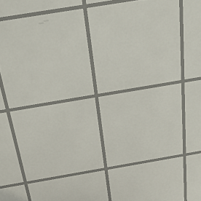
the spot at (74, 99) depth estimate (centimeters): 13
the spot at (152, 30) distance from lens (centimeters): 13
viewer distance to the spot at (33, 163) (centimeters): 14
estimated depth of the spot at (172, 34) (centimeters): 13
Distance (the spot at (33, 163), the spot at (152, 30)) (centimeters): 6
direct distance the spot at (35, 194)–the spot at (74, 99) (centimeters): 4
